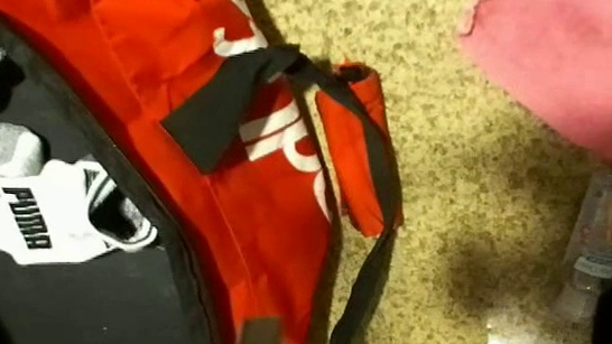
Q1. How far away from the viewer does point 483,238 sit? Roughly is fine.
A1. approx. 54 cm

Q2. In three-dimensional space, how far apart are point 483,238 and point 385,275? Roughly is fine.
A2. approx. 7 cm

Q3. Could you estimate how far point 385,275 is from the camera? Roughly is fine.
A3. approx. 56 cm

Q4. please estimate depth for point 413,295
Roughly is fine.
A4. approx. 57 cm

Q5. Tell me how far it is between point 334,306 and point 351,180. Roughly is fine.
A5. approx. 10 cm

